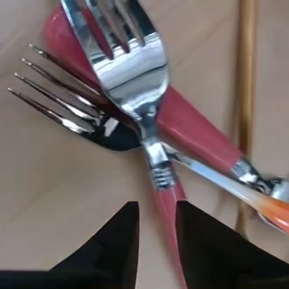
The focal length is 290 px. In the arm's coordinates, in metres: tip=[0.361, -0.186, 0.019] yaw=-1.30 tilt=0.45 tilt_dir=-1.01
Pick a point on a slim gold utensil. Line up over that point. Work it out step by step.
Slim gold utensil: at (246, 80)
Where the gripper would land: (128, 192)
Error right in the image ≈ 0.062 m
Error up in the image ≈ 0.051 m
Image right, in the arm's axes = (cos(yaw), sin(yaw)) = (cos(-1.30), sin(-1.30)) = (0.267, -0.964)
Image up, in the arm's axes = (-sin(yaw), cos(yaw)) = (0.964, 0.267)
Move = error right * image right + error up * image up = 0.062 * (0.267, -0.964) + 0.051 * (0.964, 0.267) = (0.066, -0.046) m
Target = tip + move = (0.361, -0.186) + (0.066, -0.046) = (0.427, -0.232) m
Length of the move = sqrt(0.066^2 + (-0.046)^2) = 0.080 m
Already lined up (within 0.02 m)? 0.080 >= 0.02, so no
